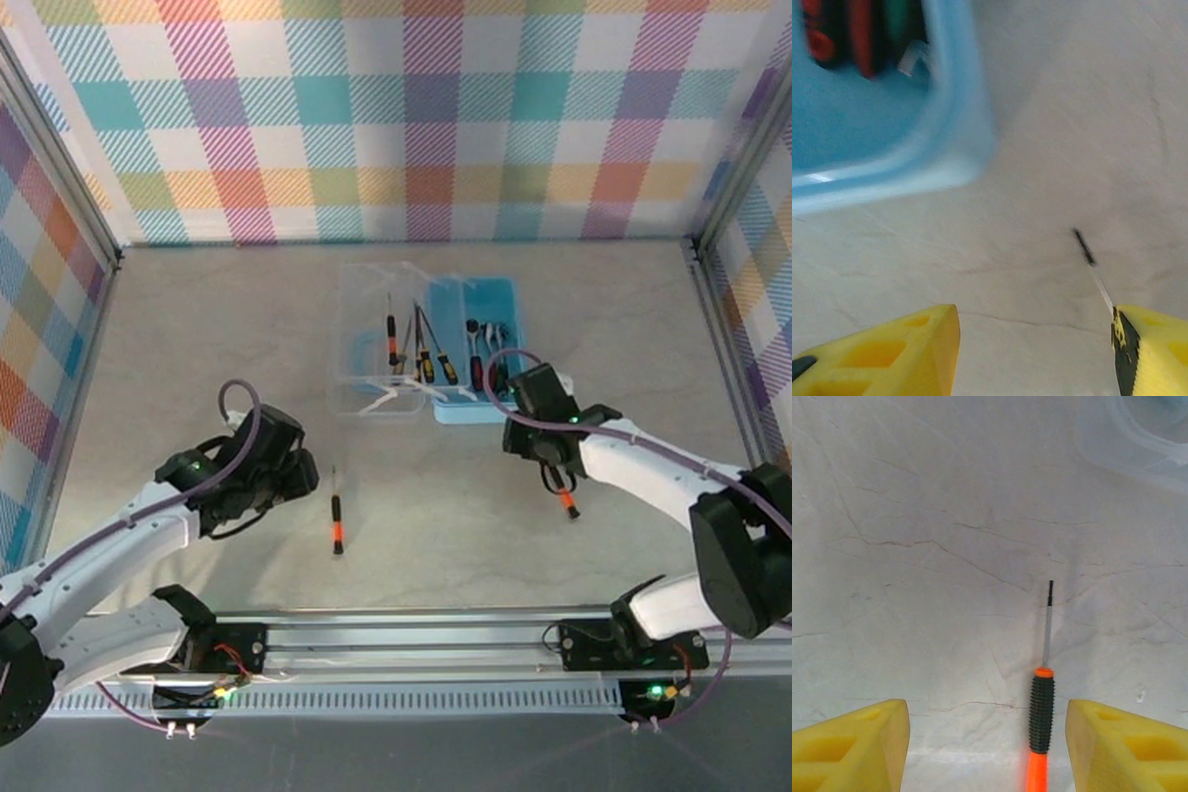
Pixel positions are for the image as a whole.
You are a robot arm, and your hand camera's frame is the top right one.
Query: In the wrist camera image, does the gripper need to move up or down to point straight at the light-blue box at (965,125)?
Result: up
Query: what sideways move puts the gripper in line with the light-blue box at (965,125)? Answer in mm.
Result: left 16 millimeters
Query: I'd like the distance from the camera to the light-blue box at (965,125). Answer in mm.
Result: 73 millimeters
